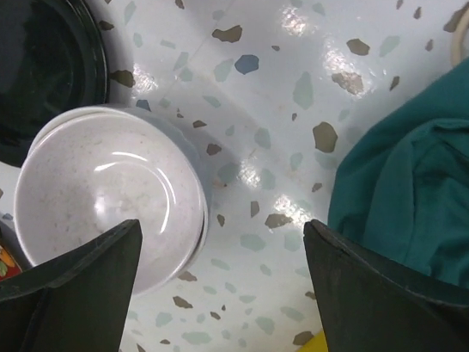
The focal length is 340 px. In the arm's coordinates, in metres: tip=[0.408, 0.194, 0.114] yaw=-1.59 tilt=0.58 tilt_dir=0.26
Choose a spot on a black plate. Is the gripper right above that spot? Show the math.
Black plate: pixel (25, 58)
Spot straight below the gripper: (248, 164)
Error right in the image ~ -0.165 m
Error up in the image ~ 0.075 m
Image right, in the arm's axes = (cos(yaw), sin(yaw)) = (cos(-1.59), sin(-1.59)) = (-0.019, -1.000)
Image up, in the arm's axes = (-sin(yaw), cos(yaw)) = (1.000, -0.019)
Move = error right * image right + error up * image up = -0.165 * (-0.019, -1.000) + 0.075 * (1.000, -0.019) = (0.078, 0.164) m
New position = tip + move = (0.408, 0.194) + (0.078, 0.164) = (0.486, 0.358) m
Length of the move = sqrt(0.078**2 + 0.164**2) = 0.182 m
Lined up (within 0.02 m)? 0.182 >= 0.02, so no
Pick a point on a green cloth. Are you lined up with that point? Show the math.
Green cloth: pixel (412, 193)
Spot straight below the gripper: (248, 164)
Error right in the image ~ 0.087 m
Error up in the image ~ 0.010 m, ignoring height (the point only appears below the landing spot because of the viewpoint)
Image right, in the arm's axes = (cos(yaw), sin(yaw)) = (cos(-1.59), sin(-1.59)) = (-0.019, -1.000)
Image up, in the arm's axes = (-sin(yaw), cos(yaw)) = (1.000, -0.019)
Move = error right * image right + error up * image up = 0.087 * (-0.019, -1.000) + 0.010 * (1.000, -0.019) = (0.008, -0.087) m
New position = tip + move = (0.408, 0.194) + (0.008, -0.087) = (0.416, 0.107) m
Length of the move = sqrt(0.008**2 + (-0.087)**2) = 0.087 m
Lined up (within 0.02 m)? 0.087 >= 0.02, so no
